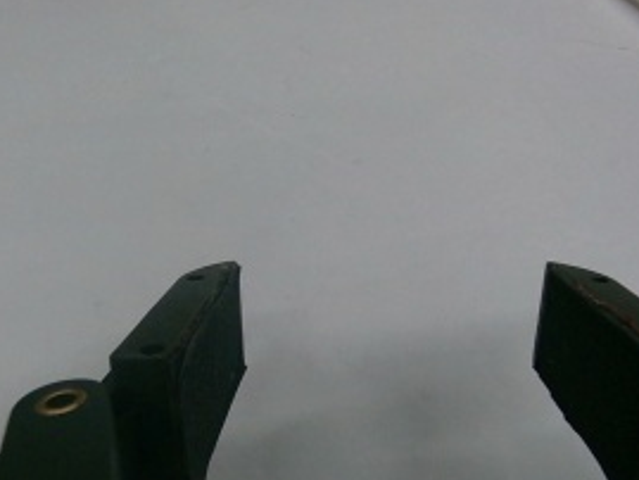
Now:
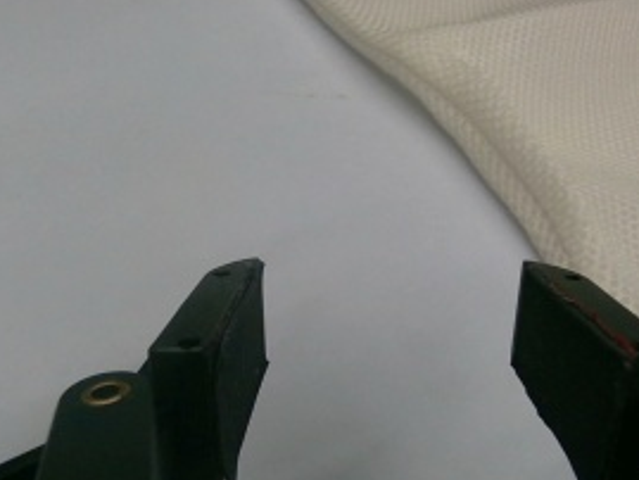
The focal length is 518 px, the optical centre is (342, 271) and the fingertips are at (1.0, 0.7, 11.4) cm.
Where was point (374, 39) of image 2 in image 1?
out of view
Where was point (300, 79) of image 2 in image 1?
[605, 37]
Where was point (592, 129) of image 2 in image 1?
out of view
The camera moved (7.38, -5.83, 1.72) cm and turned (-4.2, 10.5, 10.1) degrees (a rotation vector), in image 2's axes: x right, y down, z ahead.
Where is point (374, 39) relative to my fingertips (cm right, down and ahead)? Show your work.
In image 1: out of view, so can't triangulate
Depth by eye ≈ 24.8 cm
Right of the camera = (x − centre x) × depth ÷ focal length = (374 − 342) × 24.8 ÷ 518 = 1.5 cm
Down from the camera = (y − centre y) × depth ÷ focal length = (39 − 271) × 24.8 ÷ 518 = -11.1 cm
Offset = (right, down, depth) − fingertips = (1.5, -11.1, 24.8) − (1.0, 0.7, 11.4) = (0.5, -11.8, 13.4) cm
If I closed now, would that point be between the fingertips? no
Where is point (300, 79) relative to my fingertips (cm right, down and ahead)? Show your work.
In image 1: (605, 37)
Lens distortion: small
With the camera's turn undone = (605, 37) rotated by (4.2, -10.5, -10.1) degrees = (457, -27)
Parallax in x = 457 − 300 = 157 px
Pixels from centre = 457 − 342 = 115 px
Depth = (focal length × move right − pixels from centre × move ahead) ÷ parallax = (518 × 7.38 − 115 × 1.72) ÷ 157 = (3822.84 − 197.8) ÷ 157 = 3625.04 ÷ 157 = 23.1 cm
Right of the camera = (x − centre x) × depth ÷ focal length = (300 − 342) × 23.1 ÷ 518 = -1.9 cm
Down from the camera = (y − centre y) × depth ÷ focal length = (79 − 271) × 23.1 ÷ 518 = -8.6 cm
Offset = (right, down, depth) − fingertips = (-1.9, -8.6, 23.1) − (1.0, 0.7, 11.4) = (-2.9, -9.3, 11.7) cm
If I closed now, would that point be between the fingertips? no
